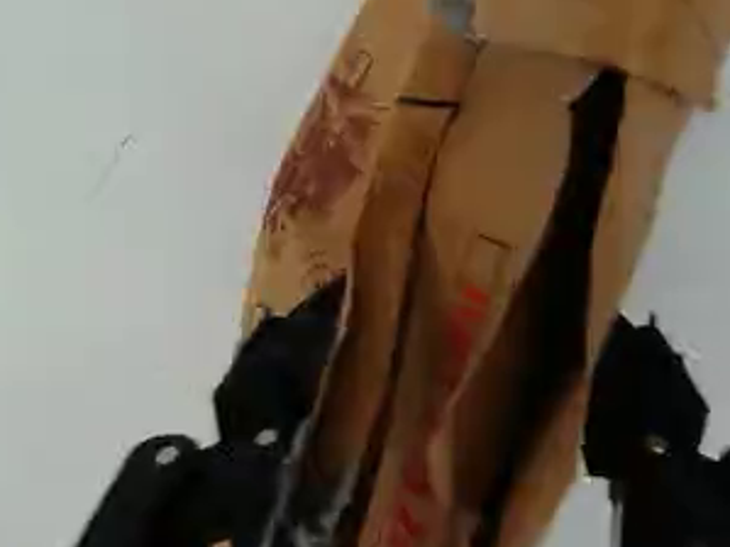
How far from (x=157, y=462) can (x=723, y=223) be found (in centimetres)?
36.5

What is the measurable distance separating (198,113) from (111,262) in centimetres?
12.4

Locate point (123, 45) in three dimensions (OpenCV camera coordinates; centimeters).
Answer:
(-14.7, -14.1, 36.9)

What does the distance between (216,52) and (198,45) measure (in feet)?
0.036

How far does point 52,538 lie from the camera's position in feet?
1.758

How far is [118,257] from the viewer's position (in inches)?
16.86

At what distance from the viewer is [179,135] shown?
38.7 centimetres

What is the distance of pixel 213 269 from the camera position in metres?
0.422

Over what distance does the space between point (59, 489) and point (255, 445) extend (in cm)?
46.0

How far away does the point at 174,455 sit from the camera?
0.134m

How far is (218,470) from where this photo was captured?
0.134m

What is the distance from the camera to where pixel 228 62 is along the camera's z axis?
364 millimetres

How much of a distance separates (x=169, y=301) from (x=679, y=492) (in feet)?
1.239

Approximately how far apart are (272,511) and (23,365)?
0.422 metres

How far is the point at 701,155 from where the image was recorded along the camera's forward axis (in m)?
0.340

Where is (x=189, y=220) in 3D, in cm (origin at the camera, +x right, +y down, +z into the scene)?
(-11.5, -3.7, 41.0)

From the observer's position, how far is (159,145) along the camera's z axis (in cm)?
39.2

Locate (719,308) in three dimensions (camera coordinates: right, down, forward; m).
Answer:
(0.246, 0.026, 0.379)
